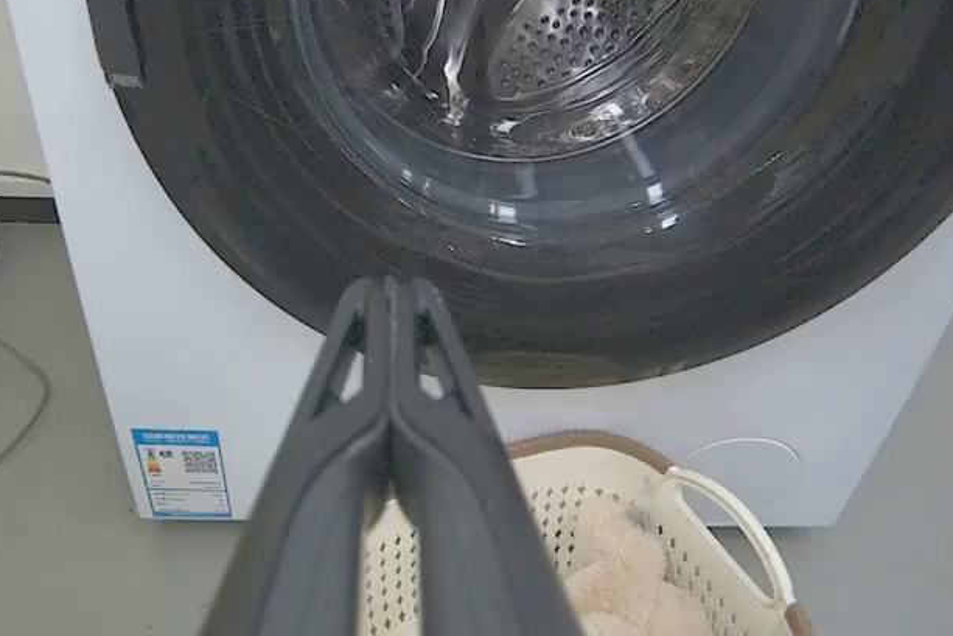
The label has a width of 3 inches.
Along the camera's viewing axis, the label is 25 inches out.
